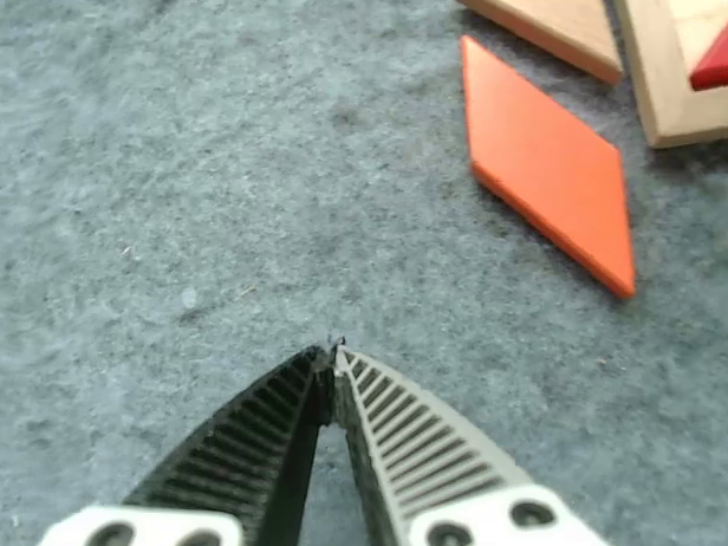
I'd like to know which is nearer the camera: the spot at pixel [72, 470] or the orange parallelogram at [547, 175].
It's the orange parallelogram at [547, 175].
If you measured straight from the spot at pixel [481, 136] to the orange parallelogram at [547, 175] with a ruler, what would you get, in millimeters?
Looks like 19 mm.
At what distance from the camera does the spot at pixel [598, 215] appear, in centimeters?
Estimated at 12.6 cm.
